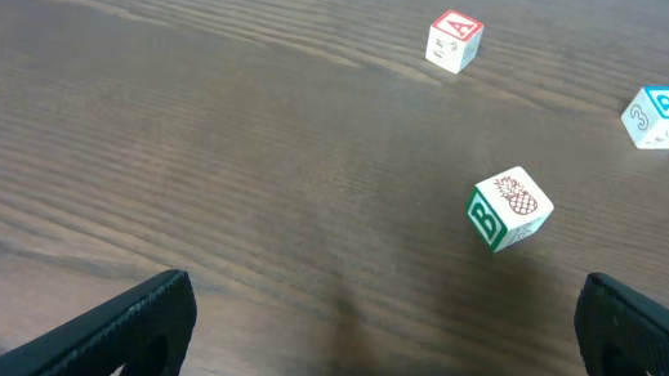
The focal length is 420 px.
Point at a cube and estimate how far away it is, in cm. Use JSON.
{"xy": [509, 210], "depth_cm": 21.0}
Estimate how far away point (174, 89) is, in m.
0.29
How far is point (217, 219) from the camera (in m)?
0.23
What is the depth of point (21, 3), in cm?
33.9
